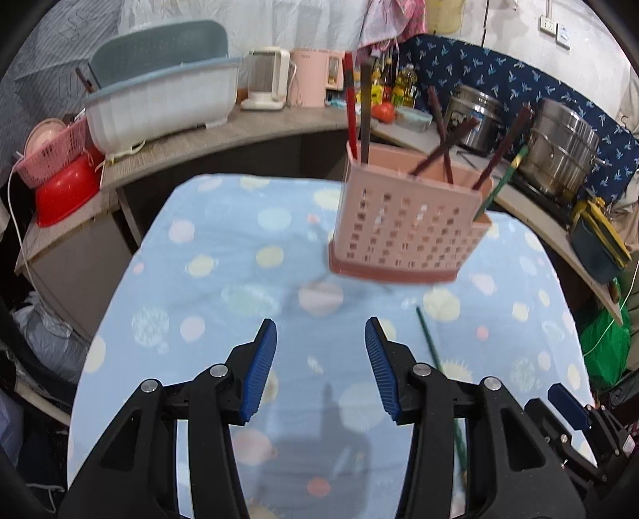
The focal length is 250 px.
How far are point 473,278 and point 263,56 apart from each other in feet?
2.761

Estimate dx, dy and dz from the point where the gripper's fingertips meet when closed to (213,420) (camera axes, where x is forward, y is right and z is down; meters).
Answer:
(-0.078, -0.029, 0.010)

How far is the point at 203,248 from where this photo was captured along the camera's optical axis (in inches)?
11.99

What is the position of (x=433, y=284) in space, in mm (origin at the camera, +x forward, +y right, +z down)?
(302, 152, 34)

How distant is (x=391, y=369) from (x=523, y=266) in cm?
43.2

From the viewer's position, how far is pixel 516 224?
1.386ft

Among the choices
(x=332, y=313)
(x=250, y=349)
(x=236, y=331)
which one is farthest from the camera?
(x=332, y=313)

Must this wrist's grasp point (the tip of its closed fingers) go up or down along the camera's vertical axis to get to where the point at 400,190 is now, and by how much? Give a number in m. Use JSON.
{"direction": "up", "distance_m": 0.097}

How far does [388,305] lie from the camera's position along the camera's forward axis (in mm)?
276

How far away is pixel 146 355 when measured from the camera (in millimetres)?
197

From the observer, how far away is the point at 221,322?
0.786 feet

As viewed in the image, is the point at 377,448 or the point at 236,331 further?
the point at 236,331

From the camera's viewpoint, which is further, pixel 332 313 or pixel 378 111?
pixel 378 111

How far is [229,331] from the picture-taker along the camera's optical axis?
0.768ft

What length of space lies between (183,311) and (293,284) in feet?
0.433

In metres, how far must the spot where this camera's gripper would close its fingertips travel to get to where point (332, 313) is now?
0.135

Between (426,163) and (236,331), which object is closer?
(426,163)

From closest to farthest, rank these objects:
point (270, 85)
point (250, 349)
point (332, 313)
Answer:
point (250, 349) → point (332, 313) → point (270, 85)

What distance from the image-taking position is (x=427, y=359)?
23.2cm

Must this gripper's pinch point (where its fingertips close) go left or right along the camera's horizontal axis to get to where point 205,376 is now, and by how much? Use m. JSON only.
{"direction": "left", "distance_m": 0.039}

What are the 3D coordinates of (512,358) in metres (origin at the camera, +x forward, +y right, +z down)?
(0.225, 0.248, 0.128)

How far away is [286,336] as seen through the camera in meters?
0.238

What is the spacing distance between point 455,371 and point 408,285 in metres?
0.125

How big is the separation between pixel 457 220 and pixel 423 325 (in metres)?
0.124

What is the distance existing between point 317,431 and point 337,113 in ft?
2.826

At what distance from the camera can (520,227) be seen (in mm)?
417

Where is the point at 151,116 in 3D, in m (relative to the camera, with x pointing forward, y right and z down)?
(0.378, -0.372, -0.316)
